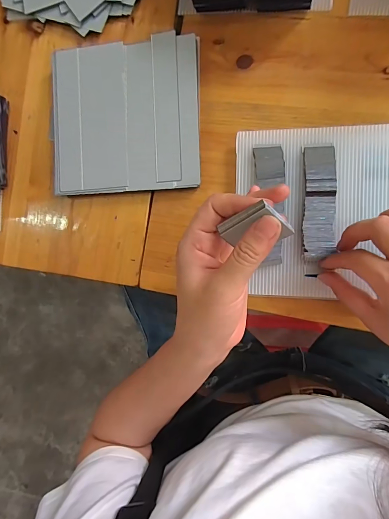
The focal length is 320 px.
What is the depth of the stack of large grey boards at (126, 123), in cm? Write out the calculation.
Edge pixels: (117, 42), (117, 193)
Physical size ~ 16.1 cm
Size in pixels = 193 - 42 = 151 px
Distance = focal length * physical size / size in pixels = 320 * 16.1 / 151 = 34.1 cm
